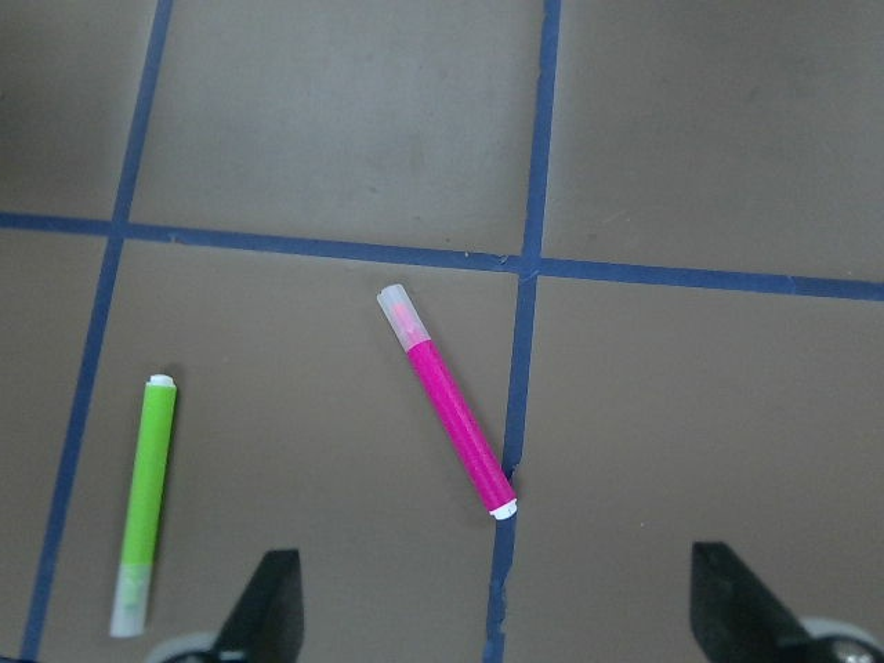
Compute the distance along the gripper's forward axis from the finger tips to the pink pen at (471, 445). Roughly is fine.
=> Close to 16 centimeters.
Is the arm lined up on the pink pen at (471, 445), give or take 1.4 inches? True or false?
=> true
